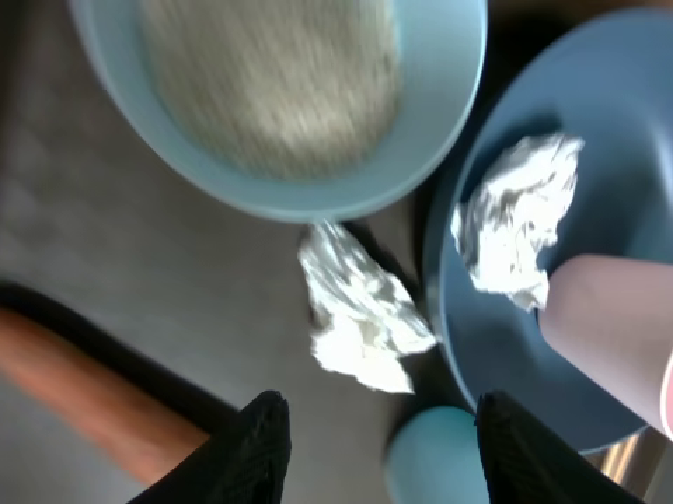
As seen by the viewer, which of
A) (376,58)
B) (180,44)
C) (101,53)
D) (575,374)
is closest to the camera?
(101,53)

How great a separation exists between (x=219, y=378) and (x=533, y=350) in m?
0.167

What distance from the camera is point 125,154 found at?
16.9cm

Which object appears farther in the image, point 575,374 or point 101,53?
point 575,374

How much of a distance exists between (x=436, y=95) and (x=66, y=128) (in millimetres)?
127

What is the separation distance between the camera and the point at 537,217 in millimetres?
198

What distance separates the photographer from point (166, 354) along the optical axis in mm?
188

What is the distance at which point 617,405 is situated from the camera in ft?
0.757

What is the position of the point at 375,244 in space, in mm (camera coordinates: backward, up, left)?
(-206, 4, -18)

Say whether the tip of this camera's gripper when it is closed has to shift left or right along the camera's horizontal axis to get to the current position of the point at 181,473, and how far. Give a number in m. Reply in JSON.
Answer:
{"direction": "left", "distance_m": 0.029}

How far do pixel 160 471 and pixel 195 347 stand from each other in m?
0.046

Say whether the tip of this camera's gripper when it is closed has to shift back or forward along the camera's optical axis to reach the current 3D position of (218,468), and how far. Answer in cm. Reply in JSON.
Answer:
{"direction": "back", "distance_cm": 3.1}

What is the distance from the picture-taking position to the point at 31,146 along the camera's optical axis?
160 mm

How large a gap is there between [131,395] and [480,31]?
17.6 cm

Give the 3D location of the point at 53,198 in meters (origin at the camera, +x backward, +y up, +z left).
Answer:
(-0.165, 0.019, 0.096)

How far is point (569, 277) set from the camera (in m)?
0.223

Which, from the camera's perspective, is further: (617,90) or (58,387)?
(617,90)

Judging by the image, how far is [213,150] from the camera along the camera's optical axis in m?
0.160

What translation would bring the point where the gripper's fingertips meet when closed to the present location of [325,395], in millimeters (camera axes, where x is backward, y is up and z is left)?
(-121, -34, 13)

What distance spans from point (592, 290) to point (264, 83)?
0.172m

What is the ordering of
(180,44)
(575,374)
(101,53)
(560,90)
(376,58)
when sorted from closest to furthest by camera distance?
(101,53), (180,44), (376,58), (560,90), (575,374)

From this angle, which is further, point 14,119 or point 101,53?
point 14,119

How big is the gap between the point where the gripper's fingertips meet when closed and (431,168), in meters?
0.085

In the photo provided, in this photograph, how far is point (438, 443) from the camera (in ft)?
0.686

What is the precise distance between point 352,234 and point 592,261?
12.8 centimetres

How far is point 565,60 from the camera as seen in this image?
0.185 metres

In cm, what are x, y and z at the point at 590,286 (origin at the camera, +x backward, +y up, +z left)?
(-20.9, -1.7, -12.3)
